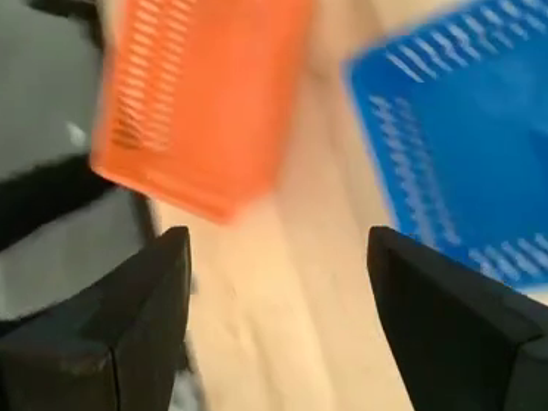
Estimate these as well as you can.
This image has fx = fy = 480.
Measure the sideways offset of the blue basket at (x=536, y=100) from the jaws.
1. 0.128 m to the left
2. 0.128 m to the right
2. 0.128 m to the right
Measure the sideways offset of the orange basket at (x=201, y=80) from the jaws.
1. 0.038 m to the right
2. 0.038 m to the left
2. 0.038 m to the left
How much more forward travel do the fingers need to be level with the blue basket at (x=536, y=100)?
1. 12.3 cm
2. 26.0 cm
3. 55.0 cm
1. 12.3 cm
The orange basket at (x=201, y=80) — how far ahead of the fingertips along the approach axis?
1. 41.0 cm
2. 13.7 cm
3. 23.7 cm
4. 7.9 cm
3. 23.7 cm
